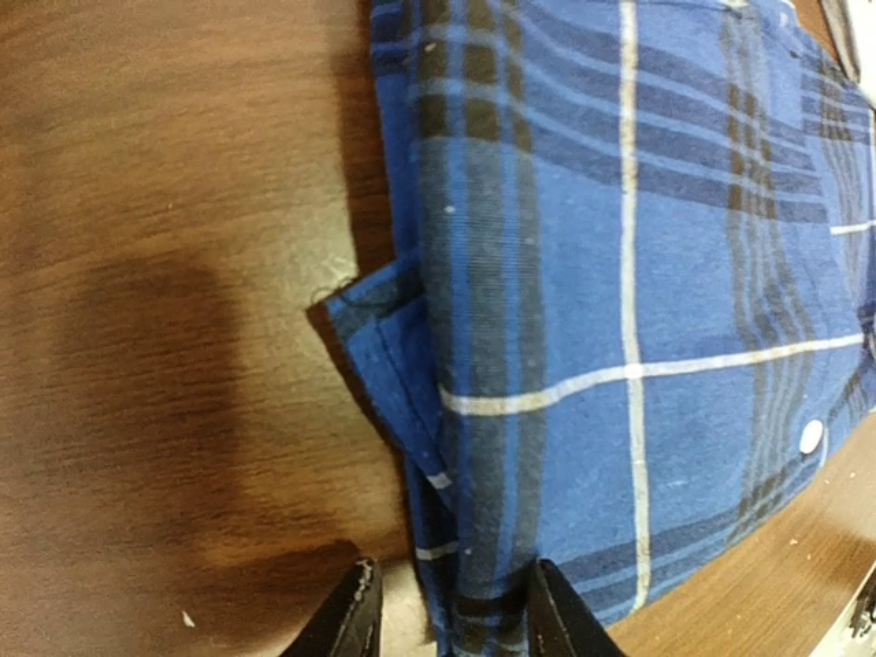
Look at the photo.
The distance from the fingertips to the plaid shirt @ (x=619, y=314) is 7.0 cm.
